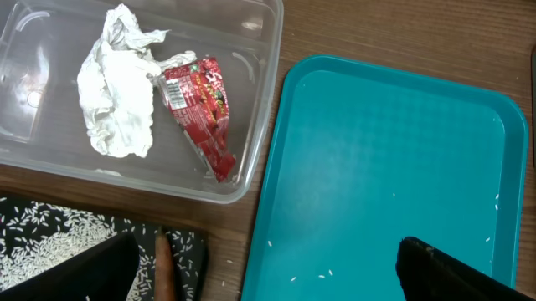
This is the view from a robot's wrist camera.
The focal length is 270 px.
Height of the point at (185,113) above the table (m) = 0.025
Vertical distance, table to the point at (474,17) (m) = 0.000
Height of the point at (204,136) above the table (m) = 0.030
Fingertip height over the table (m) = 0.217
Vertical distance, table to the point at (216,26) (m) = 0.018
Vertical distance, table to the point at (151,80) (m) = 0.031
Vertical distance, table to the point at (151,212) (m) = 0.000
